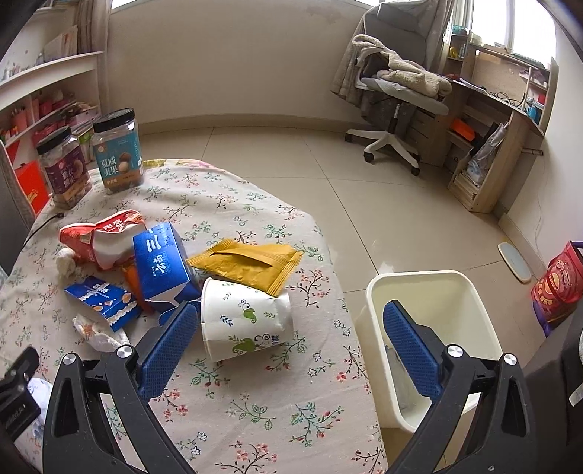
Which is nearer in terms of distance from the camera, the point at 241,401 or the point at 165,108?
the point at 241,401

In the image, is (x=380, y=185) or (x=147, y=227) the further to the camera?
(x=380, y=185)

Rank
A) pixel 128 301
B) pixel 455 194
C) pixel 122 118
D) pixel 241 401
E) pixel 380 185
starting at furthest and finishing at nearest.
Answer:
pixel 455 194 → pixel 380 185 → pixel 122 118 → pixel 128 301 → pixel 241 401

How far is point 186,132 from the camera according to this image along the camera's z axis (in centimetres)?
133.4

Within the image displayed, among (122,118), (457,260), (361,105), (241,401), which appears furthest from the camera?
(361,105)

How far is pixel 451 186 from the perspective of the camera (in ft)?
3.884

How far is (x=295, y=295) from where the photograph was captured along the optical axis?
0.263 m

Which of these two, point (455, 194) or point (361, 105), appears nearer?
point (455, 194)

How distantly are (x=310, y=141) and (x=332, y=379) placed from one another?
4.538 feet

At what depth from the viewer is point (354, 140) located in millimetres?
1501

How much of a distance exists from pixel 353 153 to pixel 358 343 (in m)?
1.293

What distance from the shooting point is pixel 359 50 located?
102.2 centimetres

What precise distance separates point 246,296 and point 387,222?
2.541 feet

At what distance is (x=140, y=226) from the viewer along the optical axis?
0.850 ft

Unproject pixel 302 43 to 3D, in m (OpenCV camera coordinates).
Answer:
(0.073, -1.266, 1.104)

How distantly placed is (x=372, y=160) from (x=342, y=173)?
0.345 metres

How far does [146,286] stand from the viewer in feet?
0.658

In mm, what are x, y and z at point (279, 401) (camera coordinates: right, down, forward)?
(-11, 152, 173)

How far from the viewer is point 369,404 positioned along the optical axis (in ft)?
0.575

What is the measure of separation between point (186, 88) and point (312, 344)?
1.633 m

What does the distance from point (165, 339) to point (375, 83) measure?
1.391 meters

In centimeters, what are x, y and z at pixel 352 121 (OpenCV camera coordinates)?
(46.6, -88.9, 156.8)

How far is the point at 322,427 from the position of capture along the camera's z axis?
0.156 metres
